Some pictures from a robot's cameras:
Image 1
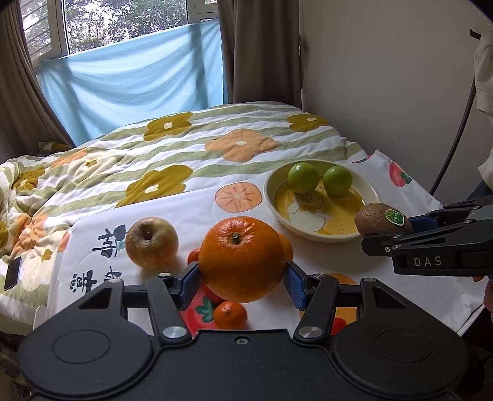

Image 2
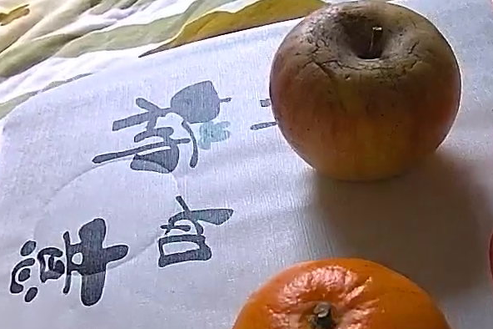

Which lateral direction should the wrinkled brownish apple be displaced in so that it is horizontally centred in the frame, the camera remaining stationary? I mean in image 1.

Right.

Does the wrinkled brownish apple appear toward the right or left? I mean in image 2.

Right.

